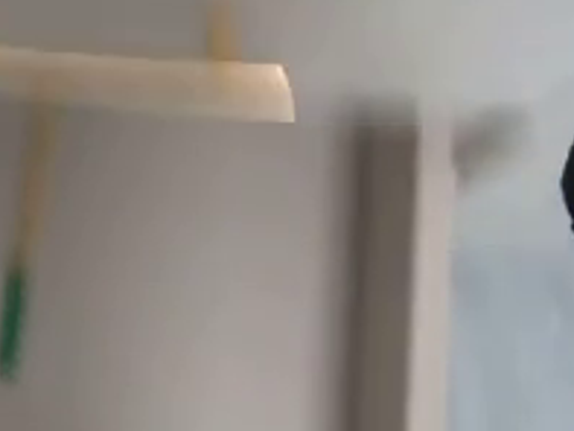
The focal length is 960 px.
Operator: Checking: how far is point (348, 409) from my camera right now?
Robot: From where the picture was taken, point (348, 409) is about 58 centimetres away.
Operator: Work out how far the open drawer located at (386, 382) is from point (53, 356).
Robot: Point (53, 356) lies at a distance from the open drawer located at (386, 382) of about 20 centimetres.
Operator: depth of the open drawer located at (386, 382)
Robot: The open drawer located at (386, 382) sits 51 centimetres from the camera.
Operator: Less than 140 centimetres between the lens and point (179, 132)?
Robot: yep
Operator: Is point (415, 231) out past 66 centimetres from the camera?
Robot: nope
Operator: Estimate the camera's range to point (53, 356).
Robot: The distance from the camera to point (53, 356) is 56 centimetres.
